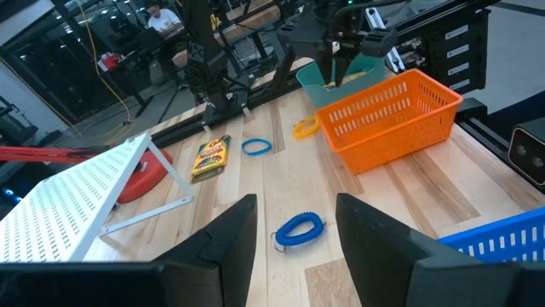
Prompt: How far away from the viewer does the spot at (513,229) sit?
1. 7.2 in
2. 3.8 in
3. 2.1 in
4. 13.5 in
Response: 1. 7.2 in

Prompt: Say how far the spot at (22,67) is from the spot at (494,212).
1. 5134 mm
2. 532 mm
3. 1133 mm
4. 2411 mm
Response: 1. 5134 mm

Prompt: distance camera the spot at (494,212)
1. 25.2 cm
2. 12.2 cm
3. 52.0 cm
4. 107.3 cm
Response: 1. 25.2 cm

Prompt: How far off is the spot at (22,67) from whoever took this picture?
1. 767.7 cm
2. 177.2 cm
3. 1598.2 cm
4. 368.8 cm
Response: 4. 368.8 cm

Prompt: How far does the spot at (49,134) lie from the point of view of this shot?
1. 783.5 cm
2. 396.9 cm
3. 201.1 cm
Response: 2. 396.9 cm

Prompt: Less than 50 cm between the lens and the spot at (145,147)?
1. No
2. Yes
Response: 2. Yes

